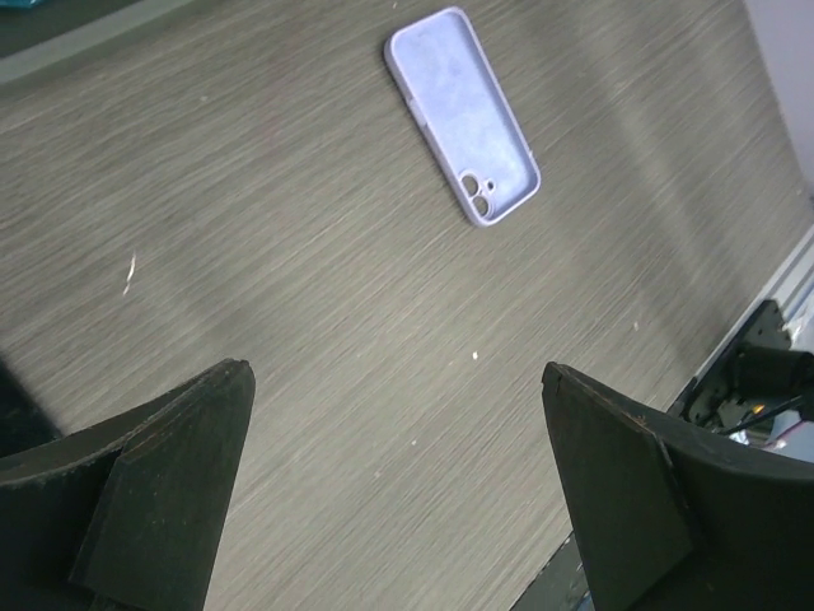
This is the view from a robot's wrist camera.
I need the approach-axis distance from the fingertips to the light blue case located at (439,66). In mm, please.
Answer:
Counting only the direction the gripper points, the light blue case located at (439,66) is ahead of the jaw tips by 287 millimetres.
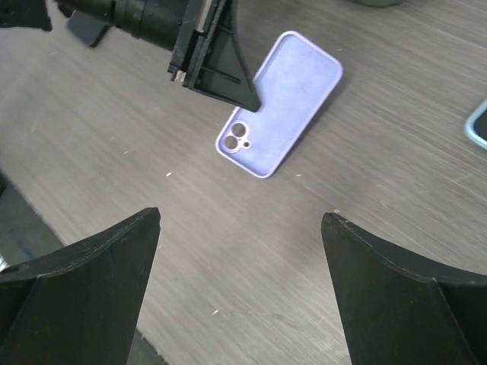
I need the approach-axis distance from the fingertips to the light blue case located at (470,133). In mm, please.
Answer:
Counting only the direction the gripper points, the light blue case located at (470,133) is ahead of the jaw tips by 138 millimetres.
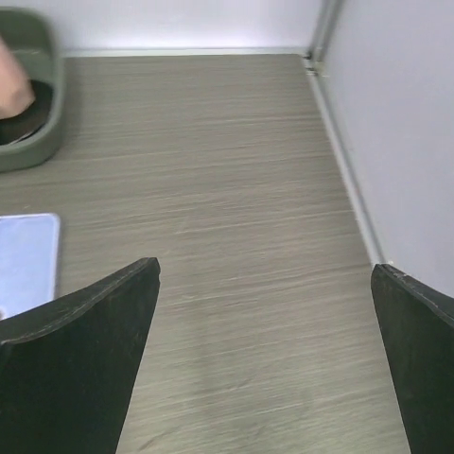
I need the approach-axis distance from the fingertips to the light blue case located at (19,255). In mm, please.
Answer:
Counting only the direction the gripper points, the light blue case located at (19,255) is ahead of the jaw tips by 161 millimetres.
